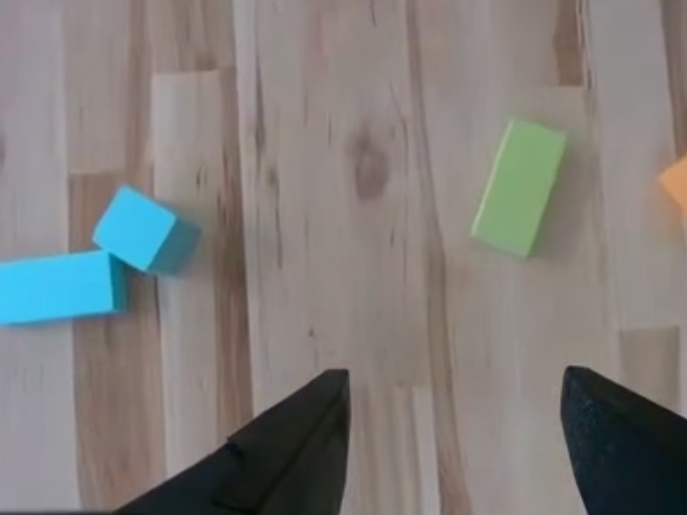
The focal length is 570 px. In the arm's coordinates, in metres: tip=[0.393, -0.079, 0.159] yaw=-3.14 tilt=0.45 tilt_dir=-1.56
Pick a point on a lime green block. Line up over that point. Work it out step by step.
Lime green block: pixel (526, 164)
Where the gripper would land: (436, 372)
Error right in the picture ≈ 0.043 m
Error up in the picture ≈ 0.099 m
Picture right, in the arm's axes = (cos(yaw), sin(yaw)) = (cos(-3.14), sin(-3.14)) = (-1.000, -0.002)
Picture up, in the arm's axes = (-sin(yaw), cos(yaw)) = (0.002, -1.000)
Move = error right × picture right + error up × picture up = 0.043 × (-1.000, -0.002) + 0.099 × (0.002, -1.000) = (-0.043, -0.099) m
Target = tip + move = (0.393, -0.079) + (-0.043, -0.099) = (0.350, -0.178) m
Distance to move = √((-0.043)² + (-0.099)²) = 0.108 m
Lined up already (within 0.02 m)? 0.108 ≥ 0.02, so no
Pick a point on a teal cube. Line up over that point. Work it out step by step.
Teal cube: pixel (144, 232)
Where the gripper would land: (436, 372)
Error right in the picture ≈ -0.131 m
Error up in the picture ≈ 0.063 m
Picture right, in the arm's axes = (cos(yaw), sin(yaw)) = (cos(-3.14), sin(-3.14)) = (-1.000, -0.002)
Picture up, in the arm's axes = (-sin(yaw), cos(yaw)) = (0.002, -1.000)
Move = error right × picture right + error up × picture up = -0.131 × (-1.000, -0.002) + 0.063 × (0.002, -1.000) = (0.131, -0.063) m
Target = tip + move = (0.393, -0.079) + (0.131, -0.063) = (0.524, -0.142) m
Distance to move = √(0.131² + (-0.063)²) = 0.145 m
Lined up already (within 0.02 m)? 0.145 ≥ 0.02, so no
